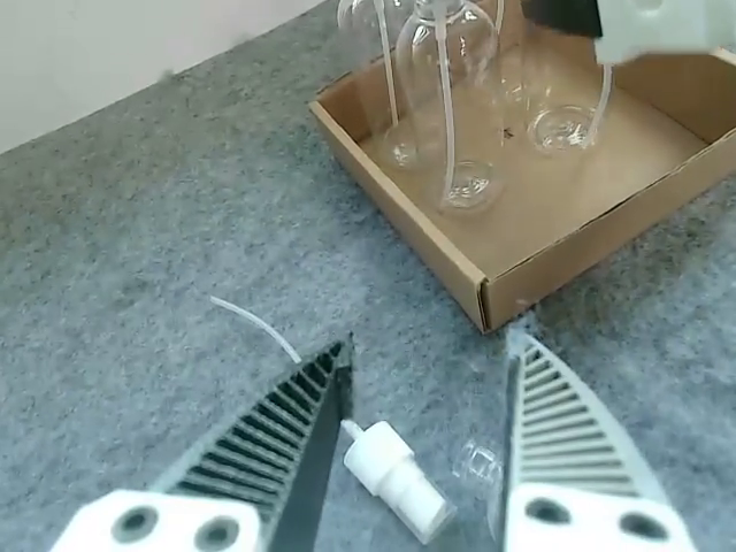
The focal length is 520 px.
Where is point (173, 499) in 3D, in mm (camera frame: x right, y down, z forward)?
(-29, 33, 78)

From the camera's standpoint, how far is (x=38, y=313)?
11.94 inches

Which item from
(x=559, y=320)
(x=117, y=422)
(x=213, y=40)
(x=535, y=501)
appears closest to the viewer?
(x=535, y=501)

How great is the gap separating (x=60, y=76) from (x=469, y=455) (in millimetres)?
391

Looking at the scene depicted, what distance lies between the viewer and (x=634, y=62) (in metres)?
0.26

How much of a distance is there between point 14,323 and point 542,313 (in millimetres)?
293

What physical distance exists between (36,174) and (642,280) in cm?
40.1

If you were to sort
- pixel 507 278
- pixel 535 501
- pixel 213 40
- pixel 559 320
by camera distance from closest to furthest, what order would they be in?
pixel 535 501
pixel 507 278
pixel 559 320
pixel 213 40

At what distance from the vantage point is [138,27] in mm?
378

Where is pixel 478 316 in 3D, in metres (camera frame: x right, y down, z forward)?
(0.045, 0.016, 0.211)

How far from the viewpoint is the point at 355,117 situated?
0.977 ft

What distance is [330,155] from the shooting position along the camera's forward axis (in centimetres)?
31.2

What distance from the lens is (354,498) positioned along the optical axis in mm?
203

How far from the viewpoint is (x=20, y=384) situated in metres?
0.28

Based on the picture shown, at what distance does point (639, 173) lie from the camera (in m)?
0.25

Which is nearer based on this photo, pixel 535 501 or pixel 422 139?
pixel 535 501

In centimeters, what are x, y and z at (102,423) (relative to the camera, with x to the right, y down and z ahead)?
(-12.7, 7.1, 25.1)

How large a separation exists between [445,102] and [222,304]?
0.15m

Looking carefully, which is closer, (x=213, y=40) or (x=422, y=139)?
(x=422, y=139)

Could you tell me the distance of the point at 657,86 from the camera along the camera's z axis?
0.845ft

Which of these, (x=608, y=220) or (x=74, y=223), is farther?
(x=74, y=223)

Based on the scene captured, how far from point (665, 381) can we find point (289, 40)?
34.0cm

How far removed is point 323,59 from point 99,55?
168mm
